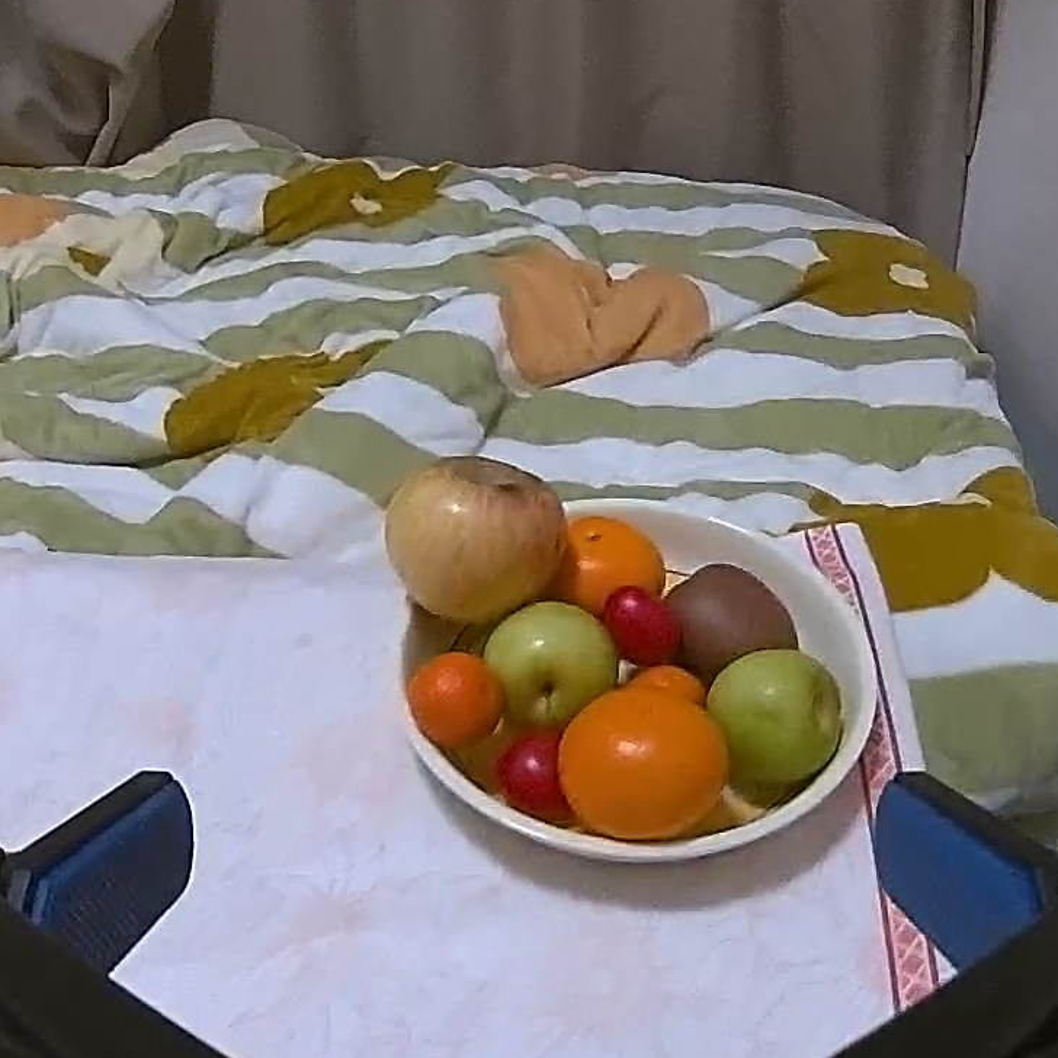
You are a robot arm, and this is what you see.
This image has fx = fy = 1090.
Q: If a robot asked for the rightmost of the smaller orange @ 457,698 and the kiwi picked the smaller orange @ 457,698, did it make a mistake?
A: yes
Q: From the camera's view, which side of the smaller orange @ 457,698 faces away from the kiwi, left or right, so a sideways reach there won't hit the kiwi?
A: left
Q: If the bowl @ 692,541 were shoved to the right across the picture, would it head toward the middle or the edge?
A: the edge
